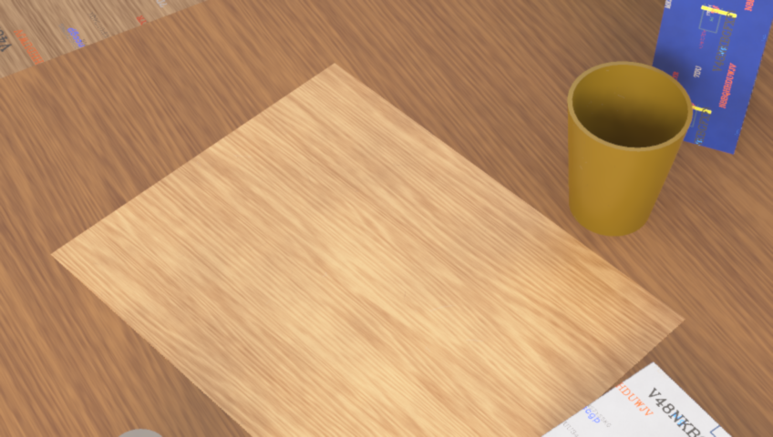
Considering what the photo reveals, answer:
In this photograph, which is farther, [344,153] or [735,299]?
[344,153]

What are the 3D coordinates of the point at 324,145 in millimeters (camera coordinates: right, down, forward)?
(-44, -52, 1144)

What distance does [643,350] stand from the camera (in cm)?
103.7

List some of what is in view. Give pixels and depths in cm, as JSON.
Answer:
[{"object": "cup", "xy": [627, 118], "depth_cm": 109.5}]

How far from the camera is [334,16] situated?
1.23 meters

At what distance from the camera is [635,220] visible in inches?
42.82

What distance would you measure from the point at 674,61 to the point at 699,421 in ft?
0.89

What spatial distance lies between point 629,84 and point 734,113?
0.303 feet

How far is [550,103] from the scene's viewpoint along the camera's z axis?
46.37 inches

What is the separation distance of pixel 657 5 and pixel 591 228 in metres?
0.24

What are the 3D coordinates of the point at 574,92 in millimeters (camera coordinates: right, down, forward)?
(122, -82, 1051)

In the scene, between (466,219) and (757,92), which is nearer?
(466,219)

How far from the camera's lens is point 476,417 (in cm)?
100.1

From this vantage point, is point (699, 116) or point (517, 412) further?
point (699, 116)

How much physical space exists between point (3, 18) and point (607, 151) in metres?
1.50

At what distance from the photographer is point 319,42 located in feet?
3.98

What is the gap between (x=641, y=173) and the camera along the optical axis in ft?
3.40

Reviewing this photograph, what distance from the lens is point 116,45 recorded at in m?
1.20
